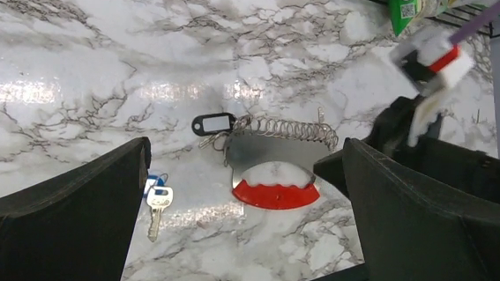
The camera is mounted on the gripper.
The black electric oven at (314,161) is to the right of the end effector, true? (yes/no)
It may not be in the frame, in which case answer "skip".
skip

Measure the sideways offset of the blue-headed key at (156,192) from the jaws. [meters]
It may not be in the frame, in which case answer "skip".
left by 0.094 meters

